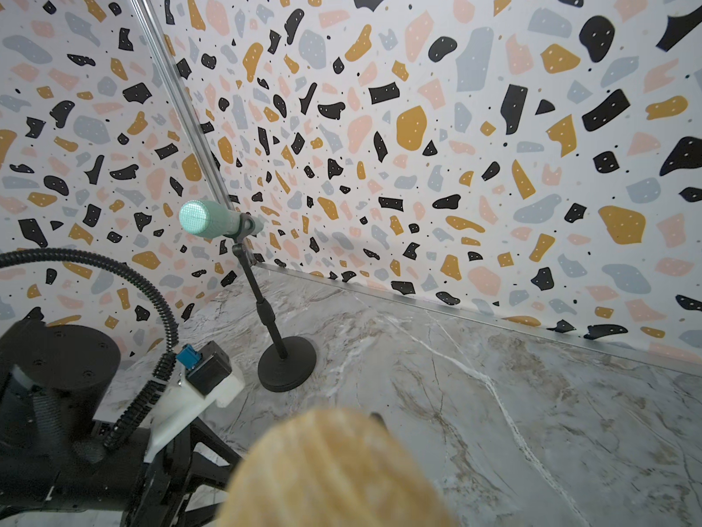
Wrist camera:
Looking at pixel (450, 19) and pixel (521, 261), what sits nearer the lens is pixel (450, 19).
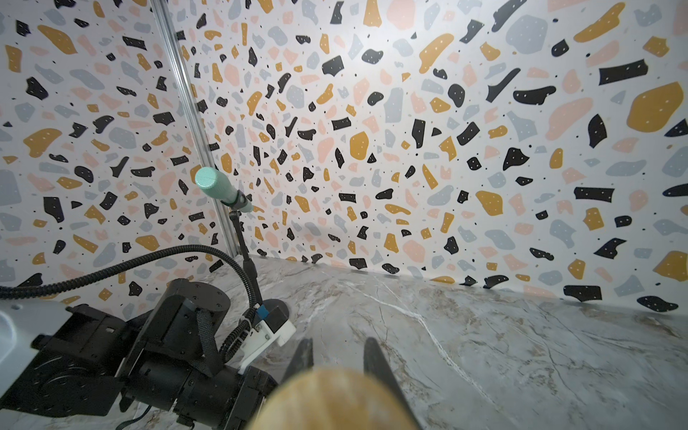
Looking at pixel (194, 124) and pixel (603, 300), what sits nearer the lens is pixel (603, 300).
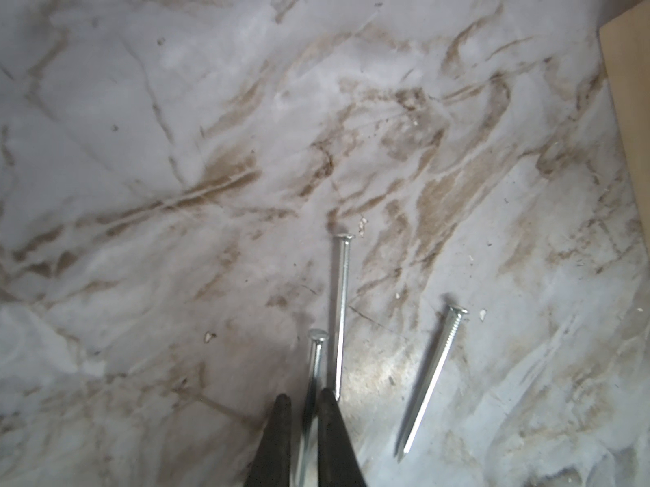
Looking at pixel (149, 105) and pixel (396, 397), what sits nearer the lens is pixel (149, 105).
